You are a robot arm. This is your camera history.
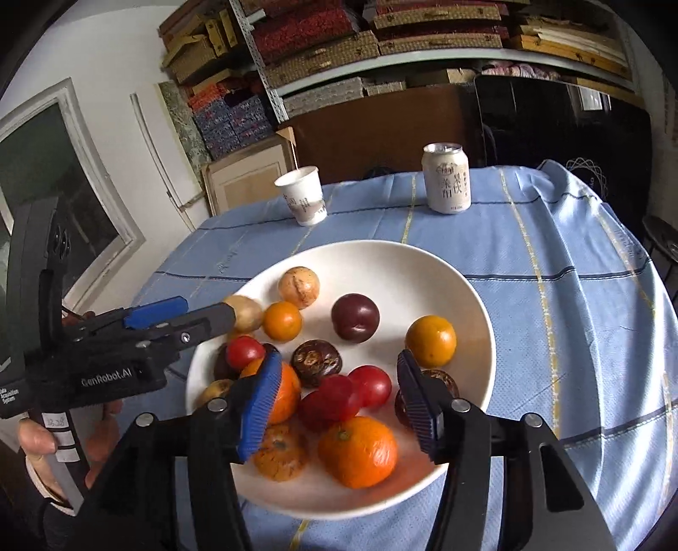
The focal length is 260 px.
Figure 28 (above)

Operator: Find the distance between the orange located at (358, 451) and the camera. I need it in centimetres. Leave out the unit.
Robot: 11.9
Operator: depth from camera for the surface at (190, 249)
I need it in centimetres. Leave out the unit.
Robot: 52.7
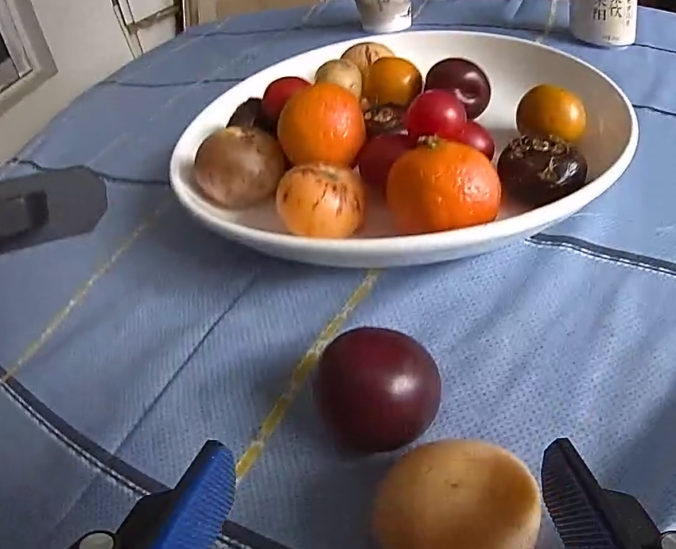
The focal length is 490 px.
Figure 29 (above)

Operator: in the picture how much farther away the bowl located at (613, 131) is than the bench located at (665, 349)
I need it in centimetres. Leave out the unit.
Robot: 6.1
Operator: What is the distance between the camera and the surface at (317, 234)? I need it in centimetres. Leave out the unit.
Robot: 20.1
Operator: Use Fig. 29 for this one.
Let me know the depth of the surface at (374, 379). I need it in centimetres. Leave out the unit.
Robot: 13.9
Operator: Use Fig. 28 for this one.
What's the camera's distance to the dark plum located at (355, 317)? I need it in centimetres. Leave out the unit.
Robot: 19.9
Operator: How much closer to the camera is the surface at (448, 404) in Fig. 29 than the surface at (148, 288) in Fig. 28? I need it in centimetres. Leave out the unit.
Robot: 28.5
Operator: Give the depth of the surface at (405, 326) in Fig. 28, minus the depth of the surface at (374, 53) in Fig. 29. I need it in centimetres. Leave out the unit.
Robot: -9.1
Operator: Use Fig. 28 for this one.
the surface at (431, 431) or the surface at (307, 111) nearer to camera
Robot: surface at (431, 431)
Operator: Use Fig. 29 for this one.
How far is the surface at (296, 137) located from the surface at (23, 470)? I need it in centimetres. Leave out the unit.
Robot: 19.8
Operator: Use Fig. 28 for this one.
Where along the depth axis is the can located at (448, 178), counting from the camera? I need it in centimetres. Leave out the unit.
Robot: 29.5
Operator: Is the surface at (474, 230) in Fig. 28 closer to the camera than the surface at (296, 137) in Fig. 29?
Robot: No
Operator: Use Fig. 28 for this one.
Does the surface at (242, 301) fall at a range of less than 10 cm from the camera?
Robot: No
